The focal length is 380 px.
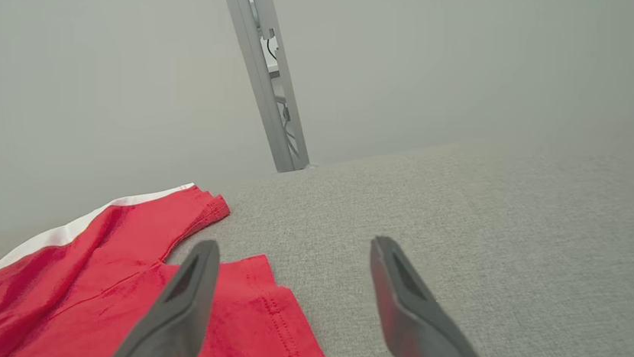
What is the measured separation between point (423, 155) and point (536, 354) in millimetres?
267

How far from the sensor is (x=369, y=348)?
0.668ft

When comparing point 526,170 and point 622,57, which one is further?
point 622,57

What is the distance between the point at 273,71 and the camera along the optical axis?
687 millimetres

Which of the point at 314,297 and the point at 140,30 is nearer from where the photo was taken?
the point at 314,297

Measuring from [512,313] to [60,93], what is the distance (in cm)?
79.6

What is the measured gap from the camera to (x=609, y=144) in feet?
1.20

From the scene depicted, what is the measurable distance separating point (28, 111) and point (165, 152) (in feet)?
0.90

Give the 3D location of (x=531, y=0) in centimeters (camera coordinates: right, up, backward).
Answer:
(32.4, 26.9, -61.3)

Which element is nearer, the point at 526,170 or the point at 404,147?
the point at 526,170

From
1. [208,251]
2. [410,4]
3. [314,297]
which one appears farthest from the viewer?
[410,4]

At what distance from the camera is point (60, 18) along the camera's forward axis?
63.7 cm

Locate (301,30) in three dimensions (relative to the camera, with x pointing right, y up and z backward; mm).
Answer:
(-28, 246, -653)

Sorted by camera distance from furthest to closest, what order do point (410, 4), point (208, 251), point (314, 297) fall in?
1. point (410, 4)
2. point (314, 297)
3. point (208, 251)

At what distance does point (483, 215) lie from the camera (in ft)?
0.98

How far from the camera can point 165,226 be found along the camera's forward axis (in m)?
0.35

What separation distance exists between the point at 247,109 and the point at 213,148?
0.10 metres

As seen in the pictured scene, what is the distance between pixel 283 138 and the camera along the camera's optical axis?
0.73 m

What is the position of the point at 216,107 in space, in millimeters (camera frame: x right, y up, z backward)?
(-187, 132, -700)

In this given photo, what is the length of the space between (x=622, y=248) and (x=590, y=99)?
1.738 feet

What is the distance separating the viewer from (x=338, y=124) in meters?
0.72

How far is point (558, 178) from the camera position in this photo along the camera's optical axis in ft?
1.07

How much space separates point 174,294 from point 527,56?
0.71 metres
